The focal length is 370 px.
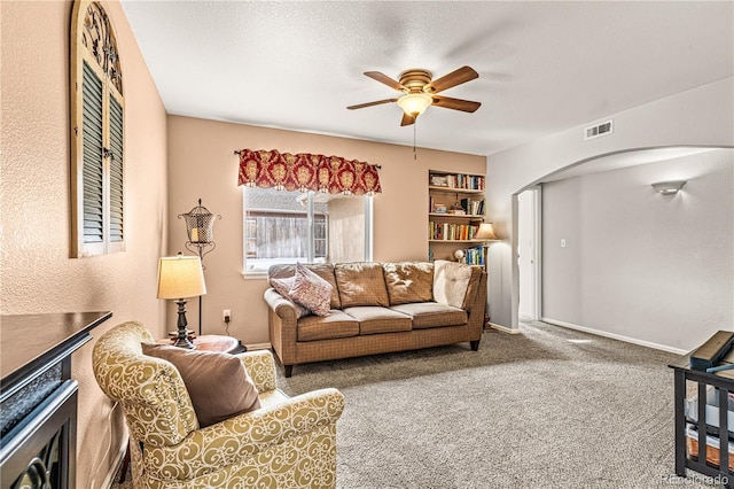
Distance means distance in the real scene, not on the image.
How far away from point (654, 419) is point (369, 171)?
3534mm

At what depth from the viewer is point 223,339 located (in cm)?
261

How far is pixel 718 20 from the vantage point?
2100 mm

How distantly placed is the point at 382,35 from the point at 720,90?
8.82 ft

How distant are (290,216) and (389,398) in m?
2.46

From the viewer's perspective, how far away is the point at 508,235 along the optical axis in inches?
195

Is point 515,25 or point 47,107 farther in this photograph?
point 515,25

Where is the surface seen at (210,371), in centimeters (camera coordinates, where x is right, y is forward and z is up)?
(-55, 130, -45)

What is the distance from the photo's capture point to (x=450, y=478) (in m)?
1.86

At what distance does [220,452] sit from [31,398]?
0.70 metres

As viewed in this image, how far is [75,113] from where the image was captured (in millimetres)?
1344

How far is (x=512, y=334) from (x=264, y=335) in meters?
3.11

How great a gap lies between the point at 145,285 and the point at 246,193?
176cm

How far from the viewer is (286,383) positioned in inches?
121

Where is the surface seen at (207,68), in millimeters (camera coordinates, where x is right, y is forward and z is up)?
(-1194, 2742, 1313)

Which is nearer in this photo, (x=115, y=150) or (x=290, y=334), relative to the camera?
(x=115, y=150)

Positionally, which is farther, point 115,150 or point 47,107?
point 115,150

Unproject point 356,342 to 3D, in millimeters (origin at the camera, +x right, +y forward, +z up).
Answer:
(-103, 3473, -926)

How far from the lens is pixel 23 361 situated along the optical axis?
0.56 meters

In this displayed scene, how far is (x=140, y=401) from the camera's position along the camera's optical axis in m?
1.07

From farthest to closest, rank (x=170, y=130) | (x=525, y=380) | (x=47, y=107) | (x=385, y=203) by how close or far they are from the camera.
1. (x=385, y=203)
2. (x=170, y=130)
3. (x=525, y=380)
4. (x=47, y=107)

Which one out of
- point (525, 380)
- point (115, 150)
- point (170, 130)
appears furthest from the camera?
point (170, 130)

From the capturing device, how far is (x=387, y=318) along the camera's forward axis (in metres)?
3.60
